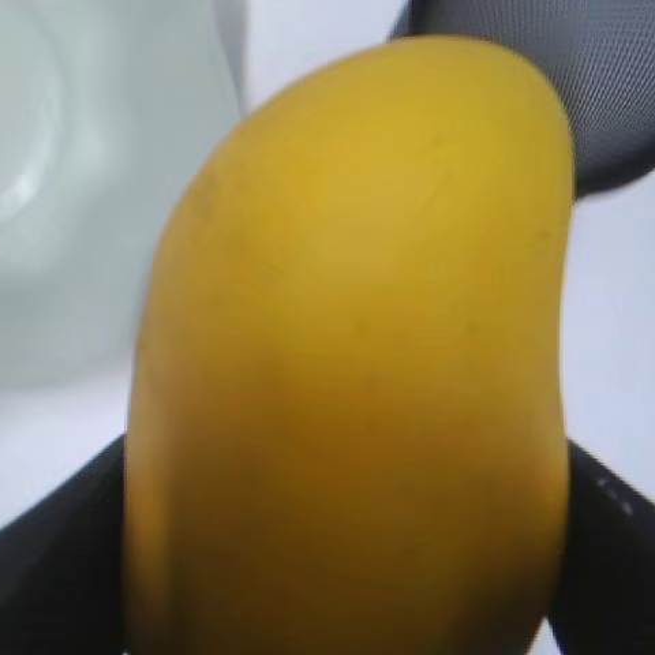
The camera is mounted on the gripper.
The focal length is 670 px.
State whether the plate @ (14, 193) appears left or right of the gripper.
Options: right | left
left
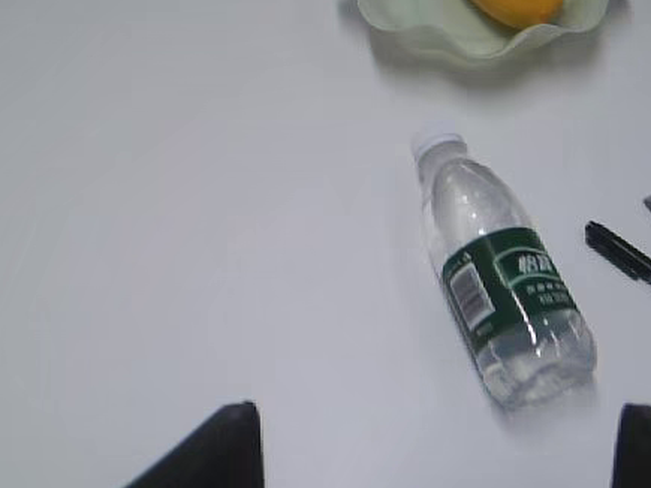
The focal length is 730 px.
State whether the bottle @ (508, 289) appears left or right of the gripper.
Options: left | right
right
